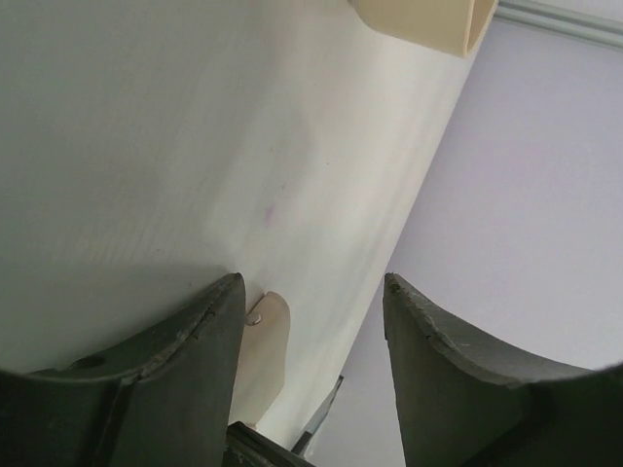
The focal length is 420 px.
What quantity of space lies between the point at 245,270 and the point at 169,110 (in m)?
0.081

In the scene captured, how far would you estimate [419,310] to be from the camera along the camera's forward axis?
10.5cm

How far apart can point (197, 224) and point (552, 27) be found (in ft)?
2.642

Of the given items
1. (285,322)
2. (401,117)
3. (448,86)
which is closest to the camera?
(285,322)

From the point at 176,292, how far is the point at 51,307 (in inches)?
1.63

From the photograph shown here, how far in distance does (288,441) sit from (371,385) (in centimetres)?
34.0

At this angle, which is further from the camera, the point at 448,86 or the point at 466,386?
the point at 448,86

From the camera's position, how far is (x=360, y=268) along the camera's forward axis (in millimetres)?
430

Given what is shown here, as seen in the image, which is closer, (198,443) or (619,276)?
(198,443)

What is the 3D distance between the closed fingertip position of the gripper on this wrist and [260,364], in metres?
0.058

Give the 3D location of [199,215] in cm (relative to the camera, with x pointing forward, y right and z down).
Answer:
(11.3, -3.0, -0.5)

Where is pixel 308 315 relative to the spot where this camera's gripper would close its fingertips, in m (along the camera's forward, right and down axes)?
(0.140, -0.003, 0.039)

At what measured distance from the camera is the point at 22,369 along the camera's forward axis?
0.256 feet

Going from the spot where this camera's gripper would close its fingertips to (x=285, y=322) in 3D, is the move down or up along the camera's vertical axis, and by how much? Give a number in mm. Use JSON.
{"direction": "down", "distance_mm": 24}

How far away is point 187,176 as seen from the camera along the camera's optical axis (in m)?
0.101

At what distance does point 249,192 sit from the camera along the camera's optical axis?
0.135m

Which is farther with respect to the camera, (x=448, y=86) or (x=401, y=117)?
(x=448, y=86)

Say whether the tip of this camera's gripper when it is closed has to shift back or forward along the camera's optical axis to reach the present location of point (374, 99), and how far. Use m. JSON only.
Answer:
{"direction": "forward", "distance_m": 0.074}

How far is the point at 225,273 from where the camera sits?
0.142 m

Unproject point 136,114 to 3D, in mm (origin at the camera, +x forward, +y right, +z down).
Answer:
(79, -33, -22)

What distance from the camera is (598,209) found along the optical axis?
26.64 inches

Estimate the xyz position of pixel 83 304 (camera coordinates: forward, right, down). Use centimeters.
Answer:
(8.6, -4.7, 1.5)

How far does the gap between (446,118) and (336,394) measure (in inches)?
20.76

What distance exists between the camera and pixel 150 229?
3.79 inches

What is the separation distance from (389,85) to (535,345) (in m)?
0.623

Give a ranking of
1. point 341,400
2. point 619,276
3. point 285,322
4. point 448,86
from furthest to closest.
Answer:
point 341,400 → point 619,276 → point 448,86 → point 285,322

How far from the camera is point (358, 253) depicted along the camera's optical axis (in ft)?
1.267
